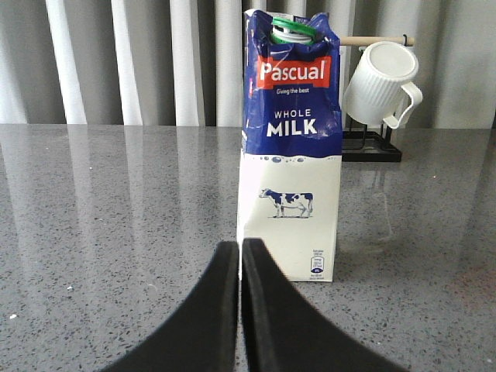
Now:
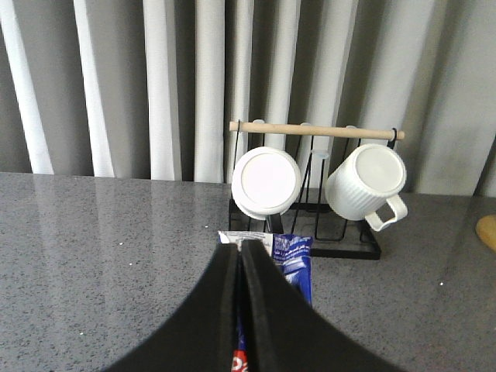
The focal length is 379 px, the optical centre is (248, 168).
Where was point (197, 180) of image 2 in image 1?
[219, 124]
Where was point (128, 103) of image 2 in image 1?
[154, 51]
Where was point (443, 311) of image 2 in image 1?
[468, 189]
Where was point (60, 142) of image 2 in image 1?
[93, 93]
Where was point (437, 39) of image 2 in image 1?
out of view
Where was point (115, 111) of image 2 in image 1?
[142, 59]
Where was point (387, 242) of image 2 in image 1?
[408, 155]
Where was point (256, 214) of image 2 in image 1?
hidden
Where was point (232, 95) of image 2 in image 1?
hidden
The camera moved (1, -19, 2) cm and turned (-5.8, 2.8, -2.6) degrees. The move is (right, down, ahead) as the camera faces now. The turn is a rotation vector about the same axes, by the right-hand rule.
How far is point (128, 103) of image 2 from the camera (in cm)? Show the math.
Match in image 1: (154, 51)
Lens distortion: small
Corrected for the turn = (154, 51) rotated by (5.8, -2.8, 2.6) degrees = (137, 1)
Disparity in y = 1 - 103 = -102 px
Pixels from centre = 1 - 168 = -167 px
Depth = (focal length * move down - pixels from centre * move ahead) / disparity = (379 * (-19) - (-167) * 2) / (-102) = (-7201 - (-334)) / (-102) = -6867 / (-102) = 67.3 cm
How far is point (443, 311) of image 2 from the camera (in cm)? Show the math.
Match in image 1: (468, 189)
Lens distortion: small
Corrected for the turn = (468, 189) rotated by (5.8, -2.8, 2.6) degrees = (443, 160)
Disparity in y = 160 - 311 = -151 px
Pixels from centre = 160 - 168 = -8 px
Depth = (focal length * move down - pixels from centre * move ahead) / disparity = (379 * (-19) - (-8) * 2) / (-151) = (-7201 - (-16)) / (-151) = -7185 / (-151) = 47.6 cm
